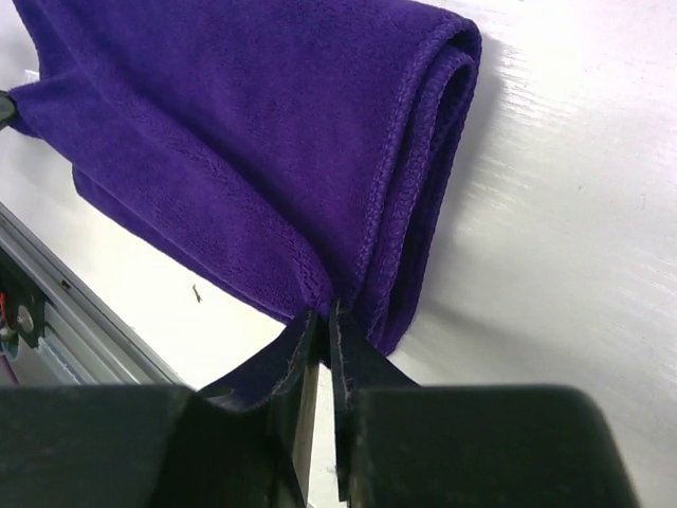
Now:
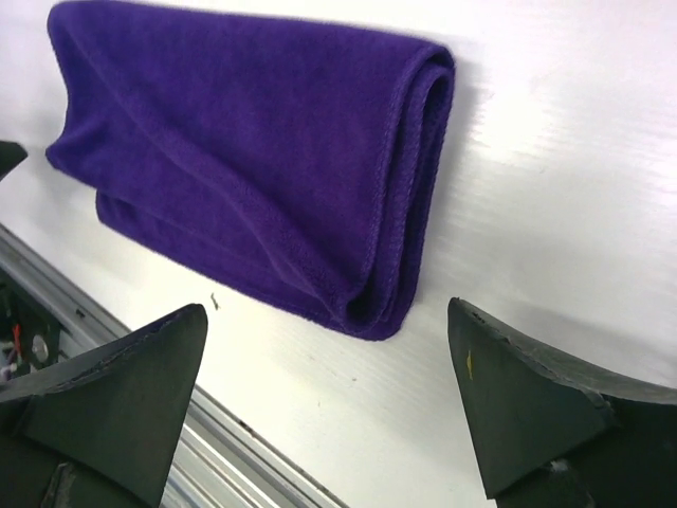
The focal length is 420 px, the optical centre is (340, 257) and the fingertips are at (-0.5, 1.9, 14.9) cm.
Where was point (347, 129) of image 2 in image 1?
[339, 124]
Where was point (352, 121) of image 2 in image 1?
[346, 114]
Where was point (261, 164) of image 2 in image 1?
[239, 153]
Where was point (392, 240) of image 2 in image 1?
[385, 265]
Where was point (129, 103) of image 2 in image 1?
[93, 63]
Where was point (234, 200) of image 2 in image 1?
[212, 186]
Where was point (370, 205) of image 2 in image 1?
[363, 222]
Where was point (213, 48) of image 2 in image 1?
[186, 7]
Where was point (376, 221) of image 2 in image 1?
[368, 242]
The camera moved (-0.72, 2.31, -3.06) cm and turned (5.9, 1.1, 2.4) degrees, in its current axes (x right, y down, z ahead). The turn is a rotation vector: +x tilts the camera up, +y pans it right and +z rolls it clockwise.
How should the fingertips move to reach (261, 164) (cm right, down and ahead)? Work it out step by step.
Match in image 1: (239, 153)
Lens distortion: small
Corrected for the turn = (239, 153) rotated by (-5.9, -1.1, -2.4) degrees = (229, 202)
Shift in y = 202 − 164 = 38 px
Pixels from centre = 202 − 257 = -55 px
Depth = (focal length × move down − pixels from centre × move ahead) / shift = (420 × 2.31 − (-55) × (-3.06)) / 38 = (970.2 − 168.3) / 38 = 801.9 / 38 = 21.1 cm
Right of the camera = (x − centre x) × depth / focal length = (261 − 340) × 21.1 / 420 = -4.0 cm
Down from the camera = (y − centre y) × depth / focal length = (164 − 257) × 21.1 / 420 = -4.7 cm
Offset = (right, down, depth) − fingertips = (-4.0, -4.7, 21.1) − (-0.5, 1.9, 14.9) = (-3.5, -6.6, 6.2) cm
Between the fingers? no
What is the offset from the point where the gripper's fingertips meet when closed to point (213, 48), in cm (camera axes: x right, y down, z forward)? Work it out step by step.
Match in image 1: (186, 7)
Lens distortion: small
Corrected for the turn = (186, 7) rotated by (-5.9, -1.1, -2.4) degrees = (176, 67)
Shift in x = 176 − 213 = -37 px
Pixels from centre = 176 − 340 = -164 px
Depth = (focal length × move right − pixels from centre × move ahead) / shift = (420 × (-0.72) − (-164) × (-3.06)) / (-37) = (-302.4 − 501.84) / (-37) = -804.24 / (-37) = 21.7 cm
Right of the camera ≈ -6.7 cm
Down from the camera ≈ -10.9 cm
Offset = (right, down, depth) − fingertips = (-6.7, -10.9, 21.7) − (-0.5, 1.9, 14.9) = (-6.2, -12.8, 6.8) cm
Between the fingers? no
